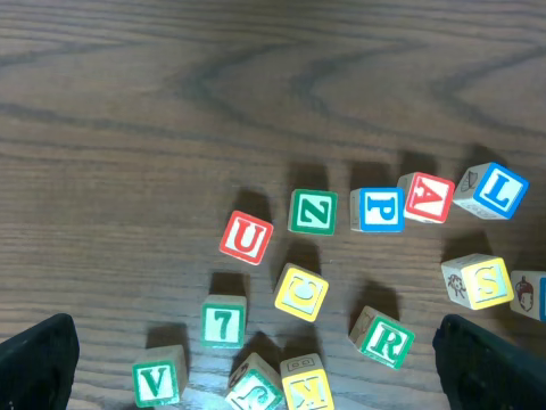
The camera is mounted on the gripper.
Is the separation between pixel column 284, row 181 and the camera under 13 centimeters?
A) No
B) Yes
A
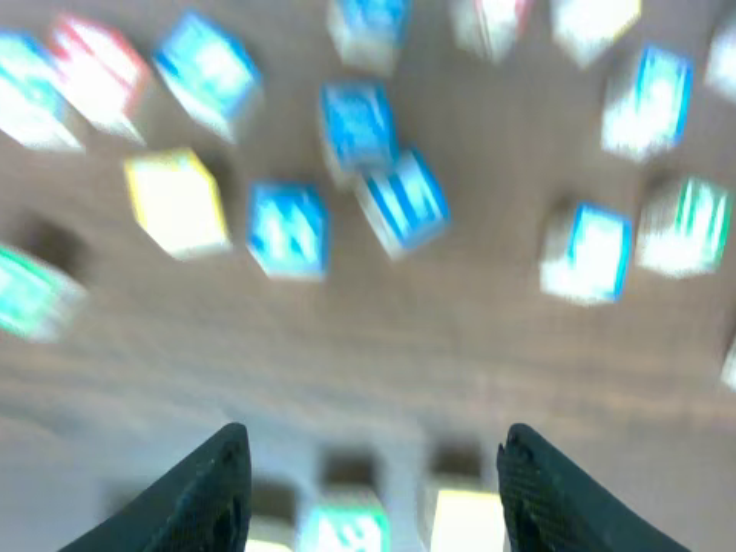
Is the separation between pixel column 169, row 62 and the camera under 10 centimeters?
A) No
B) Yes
A
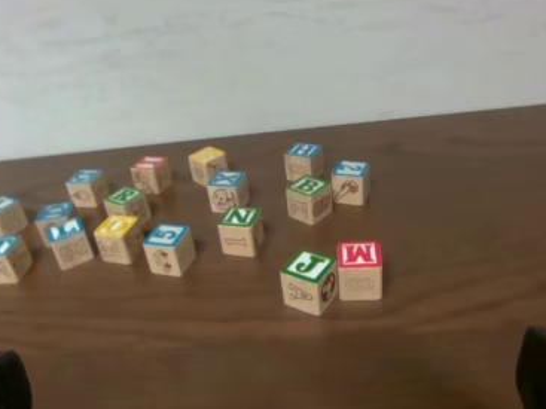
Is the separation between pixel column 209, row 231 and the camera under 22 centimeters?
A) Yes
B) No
B
